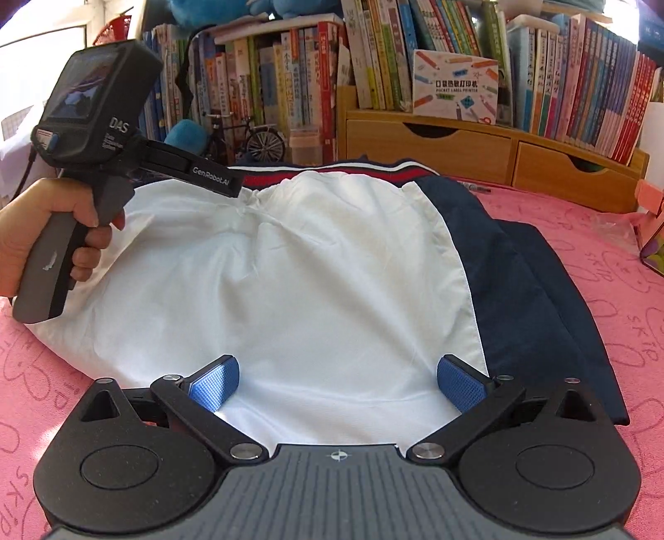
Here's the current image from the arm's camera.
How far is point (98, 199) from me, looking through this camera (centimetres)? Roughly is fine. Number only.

15

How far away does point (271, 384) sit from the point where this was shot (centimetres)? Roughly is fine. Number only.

14

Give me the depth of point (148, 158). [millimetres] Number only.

170

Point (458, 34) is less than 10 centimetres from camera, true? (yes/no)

No.

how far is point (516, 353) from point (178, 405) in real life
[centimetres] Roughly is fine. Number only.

15

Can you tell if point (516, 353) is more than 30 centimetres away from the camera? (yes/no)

No.

